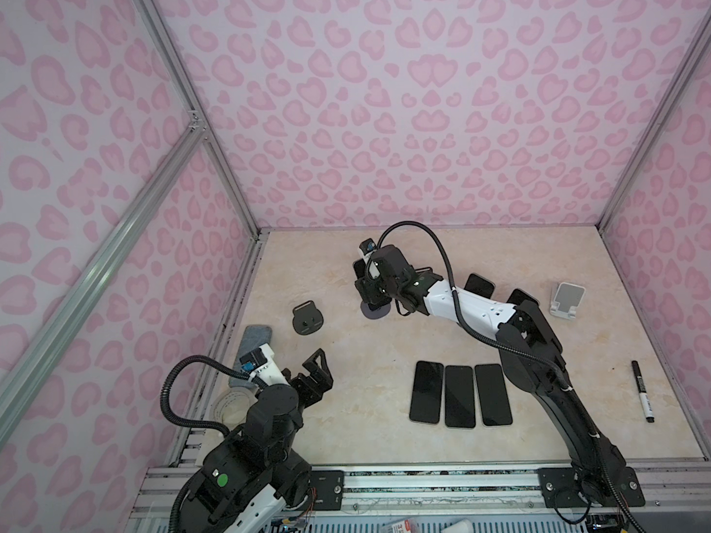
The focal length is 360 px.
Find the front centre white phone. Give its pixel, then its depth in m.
(495, 407), 0.848 m
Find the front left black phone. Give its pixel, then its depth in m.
(459, 379), 0.890 m
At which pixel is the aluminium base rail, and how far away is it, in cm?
(398, 488), 76.3 cm
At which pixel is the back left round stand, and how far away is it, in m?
(380, 312), 1.007 m
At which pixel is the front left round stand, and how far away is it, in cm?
(306, 320), 96.1 cm
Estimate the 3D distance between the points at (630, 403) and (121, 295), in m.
1.132
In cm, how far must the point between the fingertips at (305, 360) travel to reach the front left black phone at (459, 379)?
37.6
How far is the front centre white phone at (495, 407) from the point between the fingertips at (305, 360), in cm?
44.7
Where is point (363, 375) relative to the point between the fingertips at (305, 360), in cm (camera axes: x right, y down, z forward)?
9.7, 8.4, 17.0
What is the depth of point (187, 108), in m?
0.893
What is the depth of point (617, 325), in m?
1.009
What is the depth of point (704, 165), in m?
0.854
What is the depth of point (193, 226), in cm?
94.6
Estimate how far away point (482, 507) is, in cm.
73.4
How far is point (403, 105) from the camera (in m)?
0.949
